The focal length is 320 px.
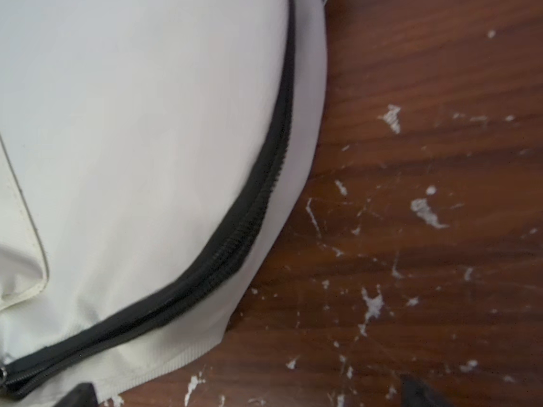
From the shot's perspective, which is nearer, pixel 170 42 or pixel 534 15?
pixel 170 42

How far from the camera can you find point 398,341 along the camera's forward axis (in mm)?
145

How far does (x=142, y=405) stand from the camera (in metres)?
0.163

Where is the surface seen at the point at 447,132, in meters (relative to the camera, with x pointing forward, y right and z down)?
(0.159, 0.077, -0.029)

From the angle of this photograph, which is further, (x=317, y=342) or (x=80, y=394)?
(x=317, y=342)

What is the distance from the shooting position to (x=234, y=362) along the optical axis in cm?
16.1

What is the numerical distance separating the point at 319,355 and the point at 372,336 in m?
0.025

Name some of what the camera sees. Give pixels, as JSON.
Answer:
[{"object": "black zipper", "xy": [261, 177]}]

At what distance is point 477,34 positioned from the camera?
16.8cm

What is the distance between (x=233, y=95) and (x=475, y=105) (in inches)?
4.29

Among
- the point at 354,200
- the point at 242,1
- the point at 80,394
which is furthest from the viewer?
the point at 354,200

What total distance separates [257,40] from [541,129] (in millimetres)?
120

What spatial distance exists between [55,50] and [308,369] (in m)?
0.188

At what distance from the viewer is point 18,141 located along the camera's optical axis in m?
0.144

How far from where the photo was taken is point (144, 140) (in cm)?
13.1

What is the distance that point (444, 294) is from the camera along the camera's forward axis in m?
0.144

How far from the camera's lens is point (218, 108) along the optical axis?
0.128 metres

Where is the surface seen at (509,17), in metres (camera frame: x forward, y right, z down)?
(0.166, 0.106, -0.078)
